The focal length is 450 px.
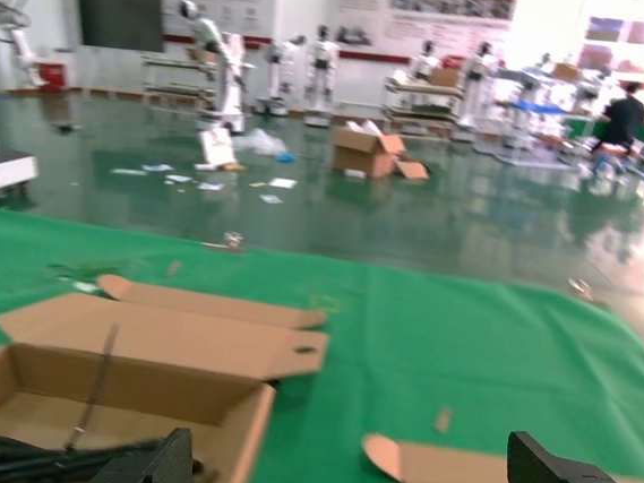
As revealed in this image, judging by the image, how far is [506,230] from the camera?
11.192 ft

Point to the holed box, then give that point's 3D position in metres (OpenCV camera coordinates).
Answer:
(164, 350), at (-0.151, 0.104, 0.422)

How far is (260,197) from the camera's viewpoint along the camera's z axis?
350.4cm

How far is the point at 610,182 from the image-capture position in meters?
4.902

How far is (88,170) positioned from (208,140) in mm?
1004

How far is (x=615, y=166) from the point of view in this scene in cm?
502.3

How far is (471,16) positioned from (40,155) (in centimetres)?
495.6

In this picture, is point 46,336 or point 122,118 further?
point 122,118

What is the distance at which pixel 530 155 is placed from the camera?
522.0cm

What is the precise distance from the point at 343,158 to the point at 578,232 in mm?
2148

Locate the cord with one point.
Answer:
(28, 453)

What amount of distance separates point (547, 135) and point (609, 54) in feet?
3.900

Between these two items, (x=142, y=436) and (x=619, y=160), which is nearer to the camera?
(x=142, y=436)

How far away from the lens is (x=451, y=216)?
3.550 meters

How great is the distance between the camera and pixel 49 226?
0.763 meters

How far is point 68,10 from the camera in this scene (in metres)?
5.844

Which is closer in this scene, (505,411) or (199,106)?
(505,411)

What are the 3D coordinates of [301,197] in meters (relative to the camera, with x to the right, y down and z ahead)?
(-0.166, -0.355, 3.608)

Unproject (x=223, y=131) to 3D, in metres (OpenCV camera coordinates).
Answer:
(-0.891, -0.991, 4.033)
